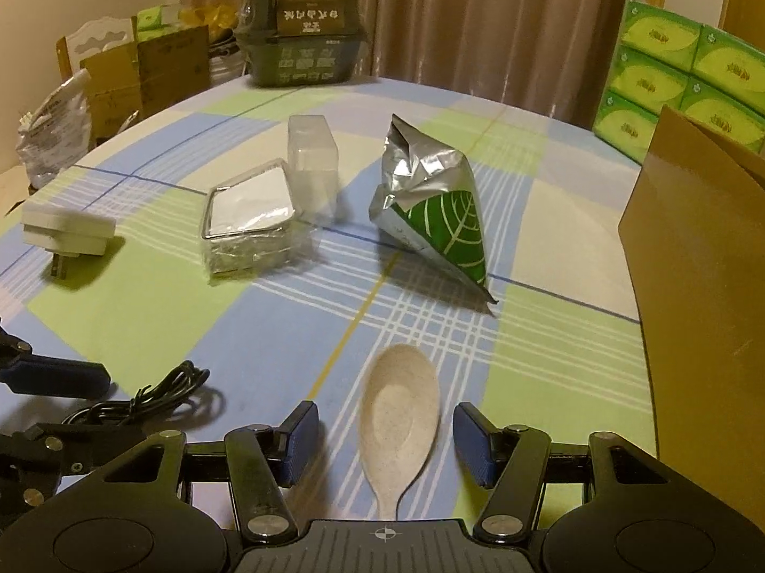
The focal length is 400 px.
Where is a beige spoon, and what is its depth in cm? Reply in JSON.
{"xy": [399, 421], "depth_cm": 14.9}
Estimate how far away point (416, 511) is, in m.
0.142
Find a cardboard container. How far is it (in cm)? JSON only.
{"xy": [722, 288], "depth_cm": 13.5}
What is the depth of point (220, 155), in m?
0.349
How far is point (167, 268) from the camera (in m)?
0.230
